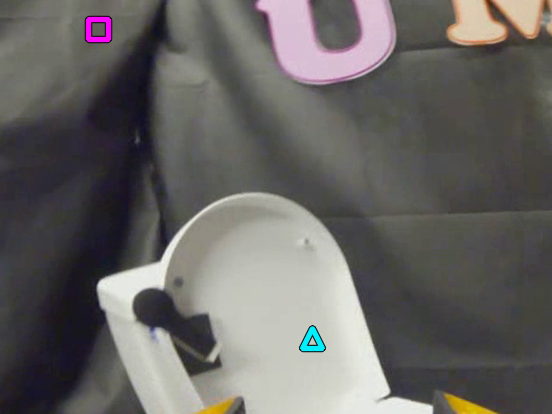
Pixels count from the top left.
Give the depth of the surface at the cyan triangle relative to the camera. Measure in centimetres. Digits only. 53.9
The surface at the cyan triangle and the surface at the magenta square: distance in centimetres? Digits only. 85.2
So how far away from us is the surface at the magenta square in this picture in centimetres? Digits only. 71.9
